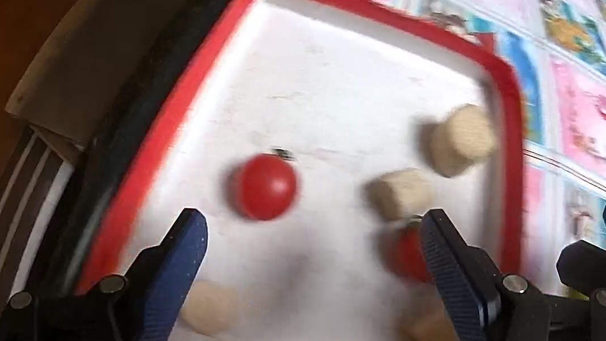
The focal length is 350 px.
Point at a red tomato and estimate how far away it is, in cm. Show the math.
Pixel: (265, 186)
Opposite edges: (265, 153), (265, 220)
Size in the image = 220 − 153 = 67 px
Physical size ≈ 3.1 cm
Distance from the camera = focal length × physical size / size in the image = 350 × 3.1 / 67 = 16.2 cm
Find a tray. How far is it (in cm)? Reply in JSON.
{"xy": [306, 68], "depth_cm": 22.3}
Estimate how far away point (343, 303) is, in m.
0.16
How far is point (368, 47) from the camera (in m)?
0.24
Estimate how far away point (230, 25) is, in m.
0.20
